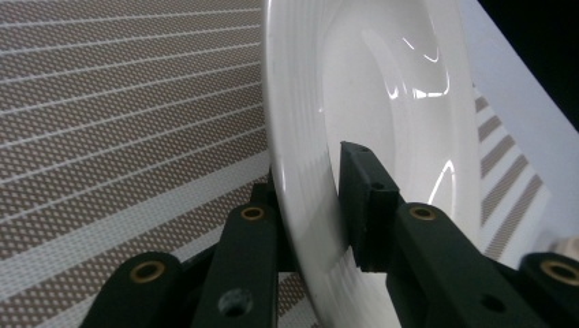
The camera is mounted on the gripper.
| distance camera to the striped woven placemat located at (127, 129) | 12.4 cm |
